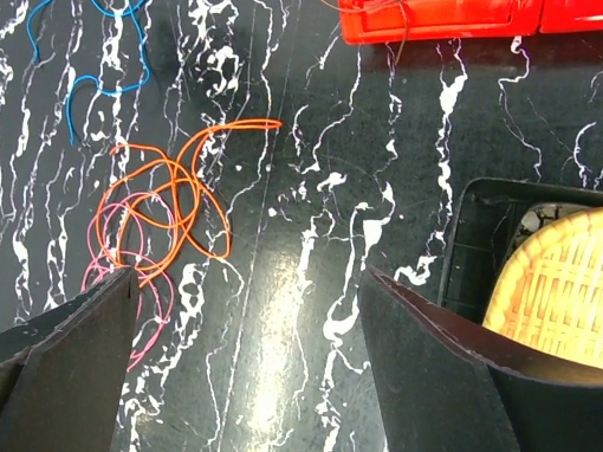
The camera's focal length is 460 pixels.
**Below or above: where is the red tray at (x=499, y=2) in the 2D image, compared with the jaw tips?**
Above

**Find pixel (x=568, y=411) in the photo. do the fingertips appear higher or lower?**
Higher

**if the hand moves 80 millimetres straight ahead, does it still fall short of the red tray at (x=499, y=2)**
Yep

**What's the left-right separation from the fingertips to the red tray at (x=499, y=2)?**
Right by 150 millimetres

